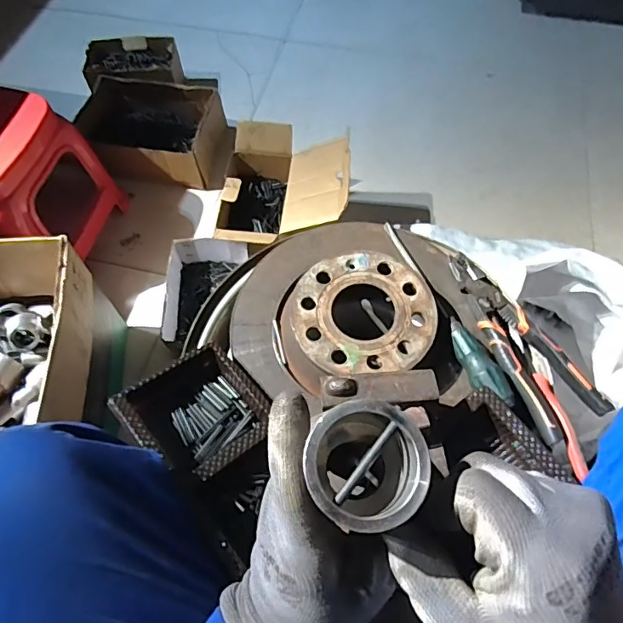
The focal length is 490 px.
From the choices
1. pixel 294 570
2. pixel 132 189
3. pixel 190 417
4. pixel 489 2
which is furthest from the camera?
pixel 489 2

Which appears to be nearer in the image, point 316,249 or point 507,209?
point 316,249

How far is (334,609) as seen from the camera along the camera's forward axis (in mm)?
233

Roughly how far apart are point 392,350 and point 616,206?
86.2 centimetres

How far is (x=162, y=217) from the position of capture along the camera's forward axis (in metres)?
1.004

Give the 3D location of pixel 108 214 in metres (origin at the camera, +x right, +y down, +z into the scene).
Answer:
(-0.396, -0.190, 0.947)

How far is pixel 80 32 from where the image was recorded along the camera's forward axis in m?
1.262

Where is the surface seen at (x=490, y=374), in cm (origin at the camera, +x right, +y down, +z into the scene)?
(17.1, 6.0, 46.4)

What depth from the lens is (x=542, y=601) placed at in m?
0.174

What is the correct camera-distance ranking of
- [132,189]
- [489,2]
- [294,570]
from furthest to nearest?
[489,2], [132,189], [294,570]

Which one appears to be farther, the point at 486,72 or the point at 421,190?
the point at 486,72

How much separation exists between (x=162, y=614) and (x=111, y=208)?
0.804m

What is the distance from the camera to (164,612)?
31.5 centimetres

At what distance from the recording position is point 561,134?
1.150 meters

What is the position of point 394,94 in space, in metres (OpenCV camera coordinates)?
(0.198, -0.520, 1.161)

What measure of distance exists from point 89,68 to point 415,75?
0.754m

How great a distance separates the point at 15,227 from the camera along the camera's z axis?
2.469ft

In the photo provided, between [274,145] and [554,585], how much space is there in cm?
88.2

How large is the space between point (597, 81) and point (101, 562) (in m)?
1.466

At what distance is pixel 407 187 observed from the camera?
107.3 cm

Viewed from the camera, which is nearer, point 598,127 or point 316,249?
point 316,249

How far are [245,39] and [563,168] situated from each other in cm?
84.7

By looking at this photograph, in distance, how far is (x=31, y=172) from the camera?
768 millimetres
